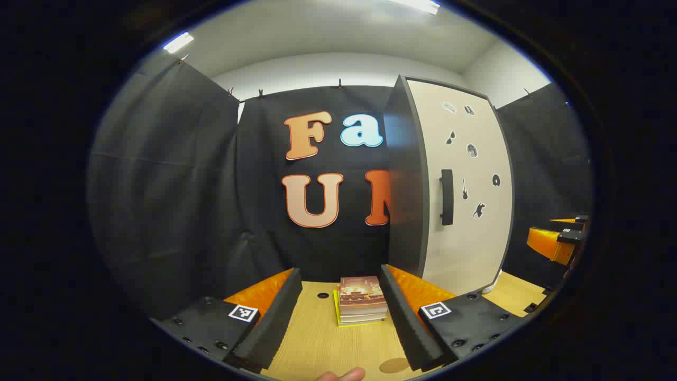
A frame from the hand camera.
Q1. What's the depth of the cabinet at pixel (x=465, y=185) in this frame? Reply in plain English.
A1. 36.9 centimeters, roughly.

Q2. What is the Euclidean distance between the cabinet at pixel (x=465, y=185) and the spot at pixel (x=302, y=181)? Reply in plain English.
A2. ~73.6 centimeters

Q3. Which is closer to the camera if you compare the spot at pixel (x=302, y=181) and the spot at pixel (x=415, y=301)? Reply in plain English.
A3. The closer one is the spot at pixel (x=415, y=301).

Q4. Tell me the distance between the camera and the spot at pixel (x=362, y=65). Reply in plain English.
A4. It's about 91.1 centimeters away.

